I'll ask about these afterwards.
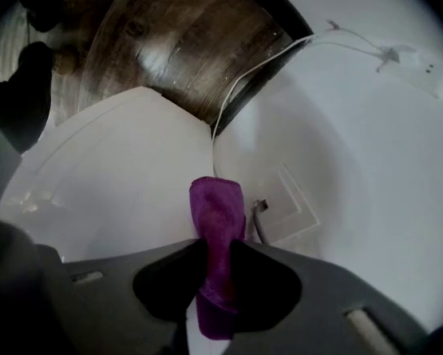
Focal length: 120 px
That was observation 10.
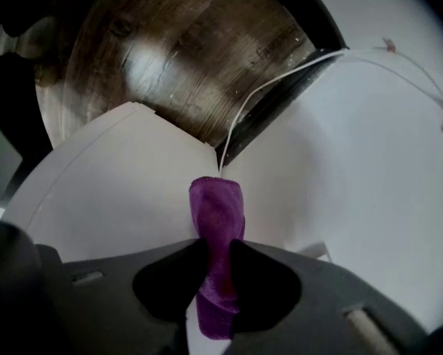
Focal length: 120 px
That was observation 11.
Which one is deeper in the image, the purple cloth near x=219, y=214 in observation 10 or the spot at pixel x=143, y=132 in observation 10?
the spot at pixel x=143, y=132 in observation 10

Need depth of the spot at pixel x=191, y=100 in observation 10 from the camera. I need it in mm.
356 millimeters

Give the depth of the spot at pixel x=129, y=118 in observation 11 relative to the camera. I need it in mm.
188 millimeters

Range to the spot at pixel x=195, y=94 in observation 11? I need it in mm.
258 millimeters

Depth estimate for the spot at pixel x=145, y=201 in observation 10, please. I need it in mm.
124 millimeters

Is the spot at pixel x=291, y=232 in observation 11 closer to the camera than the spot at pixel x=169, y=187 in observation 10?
yes

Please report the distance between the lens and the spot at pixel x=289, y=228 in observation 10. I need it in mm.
97 millimeters

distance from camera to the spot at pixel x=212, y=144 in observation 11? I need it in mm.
361 millimeters

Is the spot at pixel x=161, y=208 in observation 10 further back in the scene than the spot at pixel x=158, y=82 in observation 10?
no

